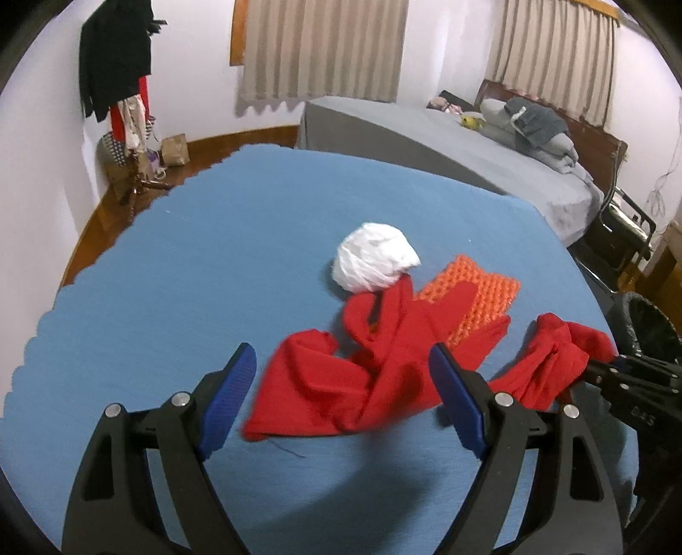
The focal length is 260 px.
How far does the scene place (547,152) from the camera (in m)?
1.164

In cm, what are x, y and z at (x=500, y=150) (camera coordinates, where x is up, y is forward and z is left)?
(69.7, 110.4, -84.9)

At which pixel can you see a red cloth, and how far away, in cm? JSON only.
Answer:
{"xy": [375, 367], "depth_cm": 13.2}

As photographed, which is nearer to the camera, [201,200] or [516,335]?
[516,335]

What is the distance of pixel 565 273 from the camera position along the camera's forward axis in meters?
0.256

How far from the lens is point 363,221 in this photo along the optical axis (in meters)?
0.274

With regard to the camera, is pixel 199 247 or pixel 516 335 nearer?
pixel 516 335

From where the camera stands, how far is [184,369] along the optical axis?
138 mm

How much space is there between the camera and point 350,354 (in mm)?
158

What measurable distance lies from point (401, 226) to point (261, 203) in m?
0.162

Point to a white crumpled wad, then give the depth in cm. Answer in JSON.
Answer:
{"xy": [375, 256], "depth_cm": 17.8}

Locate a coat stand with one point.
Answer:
(124, 107)

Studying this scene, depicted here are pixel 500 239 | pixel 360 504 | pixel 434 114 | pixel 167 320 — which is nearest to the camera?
pixel 360 504

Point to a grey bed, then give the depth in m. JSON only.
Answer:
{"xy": [448, 145], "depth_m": 0.866}

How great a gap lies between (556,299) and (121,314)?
418 mm

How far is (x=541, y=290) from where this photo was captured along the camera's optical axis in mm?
223

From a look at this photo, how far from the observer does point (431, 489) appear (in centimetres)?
10.0

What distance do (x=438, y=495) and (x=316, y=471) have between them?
0.067 meters

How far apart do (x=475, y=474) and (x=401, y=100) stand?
3.196m

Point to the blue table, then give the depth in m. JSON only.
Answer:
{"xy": [192, 265], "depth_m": 0.205}

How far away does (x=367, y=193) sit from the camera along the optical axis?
323 millimetres

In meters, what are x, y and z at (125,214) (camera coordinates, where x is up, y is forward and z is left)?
(0.406, 1.167, 1.344)
